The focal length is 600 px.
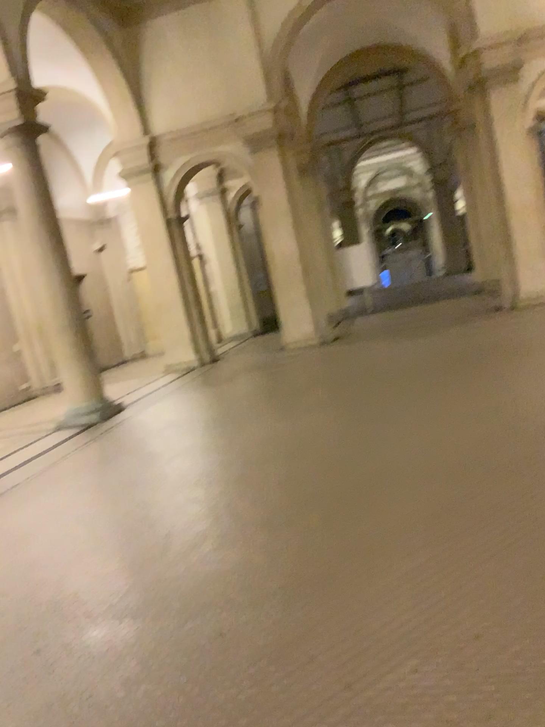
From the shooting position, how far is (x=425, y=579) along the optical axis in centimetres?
274

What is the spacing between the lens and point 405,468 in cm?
419

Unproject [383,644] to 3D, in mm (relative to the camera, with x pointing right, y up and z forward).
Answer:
(433, -1116, 2332)

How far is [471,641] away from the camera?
2.24 metres

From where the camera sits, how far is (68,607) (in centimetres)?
319

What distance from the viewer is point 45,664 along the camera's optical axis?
2697 millimetres

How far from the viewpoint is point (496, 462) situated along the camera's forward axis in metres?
3.94

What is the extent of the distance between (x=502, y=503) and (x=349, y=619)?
1288 millimetres

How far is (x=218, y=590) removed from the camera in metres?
3.03

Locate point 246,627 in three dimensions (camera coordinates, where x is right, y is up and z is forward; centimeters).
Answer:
(-11, -119, 264)

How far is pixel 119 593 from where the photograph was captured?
322 centimetres

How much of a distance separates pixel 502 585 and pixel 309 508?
1.47m

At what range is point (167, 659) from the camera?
2.54 metres

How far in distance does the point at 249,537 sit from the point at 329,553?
2.00ft

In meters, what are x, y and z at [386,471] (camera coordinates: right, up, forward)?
(0.80, -0.81, 4.21)
